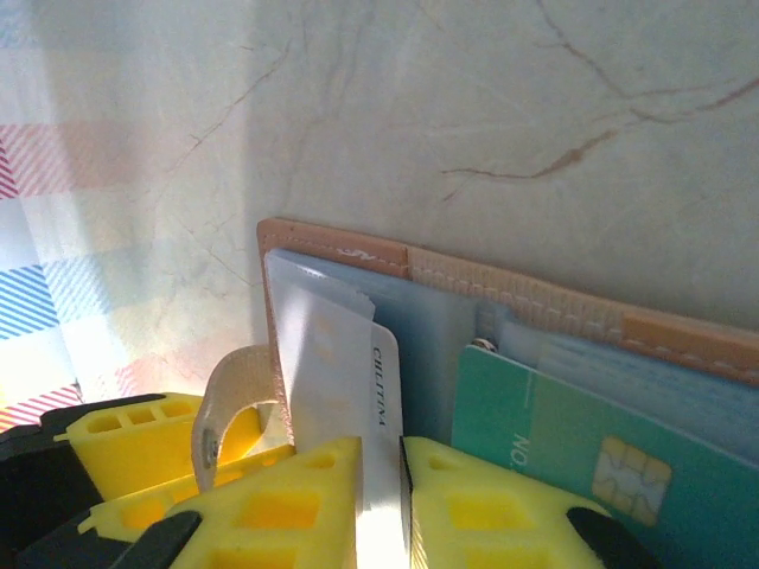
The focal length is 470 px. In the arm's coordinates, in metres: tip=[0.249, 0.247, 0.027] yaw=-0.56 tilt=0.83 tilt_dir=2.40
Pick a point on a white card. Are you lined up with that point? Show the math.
White card: pixel (350, 355)
Where the gripper would land if it went straight down: (418, 438)
Gap right in the image ≈ -0.018 m
Gap up in the image ≈ 0.015 m
Image right, in the arm's axes = (cos(yaw), sin(yaw)) = (cos(-0.56), sin(-0.56)) = (0.847, -0.531)
Image up, in the arm's axes = (-sin(yaw), cos(yaw)) = (0.531, 0.847)
Move = gap right × image right + gap up × image up = -0.018 × (0.847, -0.531) + 0.015 × (0.531, 0.847) = (-0.007, 0.022) m
Goal = tip + move = (0.249, 0.247) + (-0.007, 0.022) = (0.242, 0.269) m
Length of the move = √((-0.007)² + 0.022²) = 0.023 m
Lined up (within 0.02 m)? 0.023 ≥ 0.02, so no
